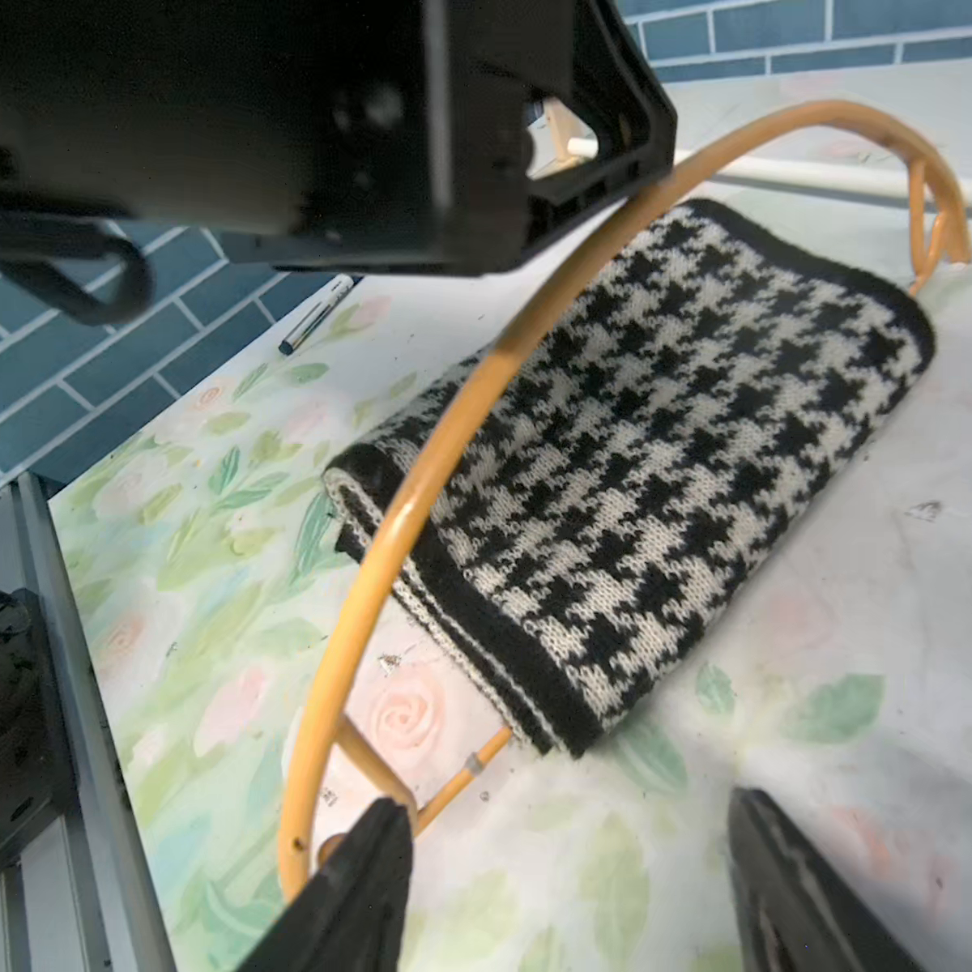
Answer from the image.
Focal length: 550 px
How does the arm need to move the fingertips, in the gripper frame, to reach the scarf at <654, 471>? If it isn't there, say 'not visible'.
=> right 1.4 in, up 0.4 in, forward 4.7 in
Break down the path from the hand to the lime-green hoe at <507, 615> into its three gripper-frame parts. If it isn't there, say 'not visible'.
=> not visible
